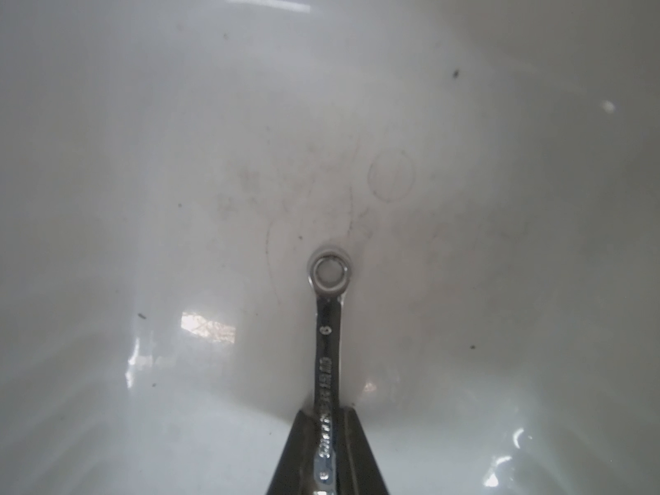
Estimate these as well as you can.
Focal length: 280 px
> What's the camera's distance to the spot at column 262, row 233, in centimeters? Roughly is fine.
It's about 7 cm away.
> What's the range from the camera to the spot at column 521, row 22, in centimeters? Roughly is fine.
I'd say 6 cm.
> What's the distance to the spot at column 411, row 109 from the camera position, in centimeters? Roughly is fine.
Roughly 7 cm.
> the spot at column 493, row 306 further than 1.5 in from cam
Yes
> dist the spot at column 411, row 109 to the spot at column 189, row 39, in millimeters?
My estimate is 51 mm.
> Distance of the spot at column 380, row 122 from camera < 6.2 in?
Yes
